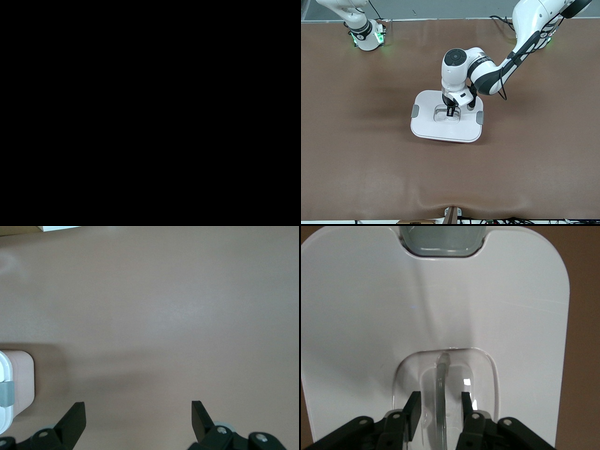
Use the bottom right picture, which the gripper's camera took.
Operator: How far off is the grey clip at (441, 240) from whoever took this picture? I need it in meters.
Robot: 0.204 m
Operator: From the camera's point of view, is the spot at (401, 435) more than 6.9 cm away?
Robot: yes
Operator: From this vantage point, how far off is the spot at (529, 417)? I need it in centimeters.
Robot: 26.8 cm
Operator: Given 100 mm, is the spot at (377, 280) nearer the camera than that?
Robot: no
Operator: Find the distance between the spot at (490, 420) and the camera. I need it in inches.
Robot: 4.7 in
